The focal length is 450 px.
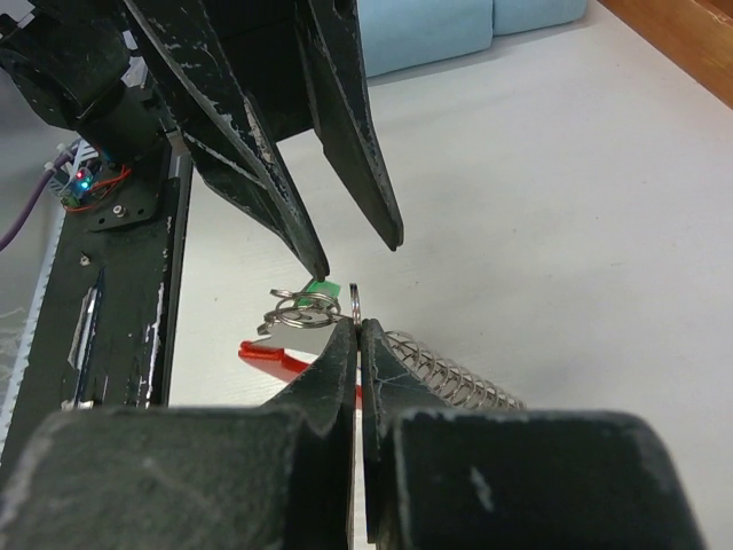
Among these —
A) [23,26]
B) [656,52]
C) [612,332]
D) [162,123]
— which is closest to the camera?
[612,332]

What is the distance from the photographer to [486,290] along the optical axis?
1.010ft

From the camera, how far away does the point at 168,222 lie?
1.306ft

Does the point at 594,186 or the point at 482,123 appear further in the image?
the point at 482,123

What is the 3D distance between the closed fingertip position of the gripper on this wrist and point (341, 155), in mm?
64

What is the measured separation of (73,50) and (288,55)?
0.874 feet

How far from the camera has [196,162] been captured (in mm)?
178

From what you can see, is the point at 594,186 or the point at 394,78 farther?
the point at 394,78

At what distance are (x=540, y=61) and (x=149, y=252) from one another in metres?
0.385

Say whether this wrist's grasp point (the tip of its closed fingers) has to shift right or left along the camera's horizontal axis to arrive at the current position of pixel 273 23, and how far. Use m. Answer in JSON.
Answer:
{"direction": "left", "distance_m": 0.031}

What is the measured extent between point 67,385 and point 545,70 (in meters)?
0.473

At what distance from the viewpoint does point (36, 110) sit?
361mm

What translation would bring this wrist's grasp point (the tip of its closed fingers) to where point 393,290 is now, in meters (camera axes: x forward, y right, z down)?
(0.173, 0.021, -0.007)

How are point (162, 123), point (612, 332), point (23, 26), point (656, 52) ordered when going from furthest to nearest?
point (162, 123) > point (656, 52) > point (23, 26) > point (612, 332)

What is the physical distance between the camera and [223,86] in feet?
0.437

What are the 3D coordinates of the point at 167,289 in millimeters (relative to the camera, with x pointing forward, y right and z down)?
(365, -163, 11)

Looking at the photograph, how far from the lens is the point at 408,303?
31.6cm

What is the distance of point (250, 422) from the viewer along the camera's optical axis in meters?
0.034

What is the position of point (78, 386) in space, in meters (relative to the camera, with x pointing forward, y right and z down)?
(0.336, -0.218, 0.084)

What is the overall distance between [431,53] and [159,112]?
28.2 cm

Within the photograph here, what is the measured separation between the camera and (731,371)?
0.253 m

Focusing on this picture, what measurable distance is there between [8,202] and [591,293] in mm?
554

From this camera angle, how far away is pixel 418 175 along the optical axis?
367mm

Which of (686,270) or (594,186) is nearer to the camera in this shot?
(686,270)

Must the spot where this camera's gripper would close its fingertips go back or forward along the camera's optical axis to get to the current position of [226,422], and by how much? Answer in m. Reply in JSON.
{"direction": "back", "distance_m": 0.115}

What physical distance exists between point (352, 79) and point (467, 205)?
0.704ft

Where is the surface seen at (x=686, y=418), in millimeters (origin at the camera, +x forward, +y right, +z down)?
(247, 179, 80)
